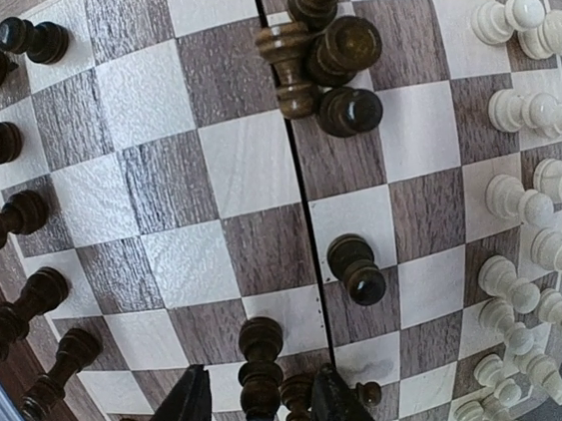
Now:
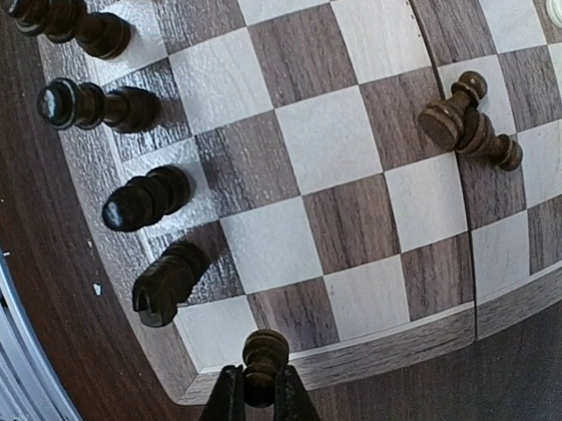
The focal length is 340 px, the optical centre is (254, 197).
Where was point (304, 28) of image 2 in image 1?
[216, 317]
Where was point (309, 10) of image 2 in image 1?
[221, 303]
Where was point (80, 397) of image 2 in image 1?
out of view
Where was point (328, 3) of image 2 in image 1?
[240, 298]
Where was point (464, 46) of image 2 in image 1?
[367, 329]
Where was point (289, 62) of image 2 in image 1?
[202, 340]
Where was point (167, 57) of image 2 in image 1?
[102, 316]
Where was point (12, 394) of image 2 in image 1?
out of view
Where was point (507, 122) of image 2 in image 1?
[393, 374]
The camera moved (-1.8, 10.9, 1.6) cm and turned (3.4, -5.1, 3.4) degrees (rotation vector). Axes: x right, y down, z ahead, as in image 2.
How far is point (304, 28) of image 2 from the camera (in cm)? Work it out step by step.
In image 1: (216, 317)
Lens distortion: too large to triangulate
Depth ≈ 10.3 cm
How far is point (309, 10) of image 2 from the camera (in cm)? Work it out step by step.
In image 1: (221, 303)
Lens distortion: too large to triangulate
Depth ≈ 10.2 cm
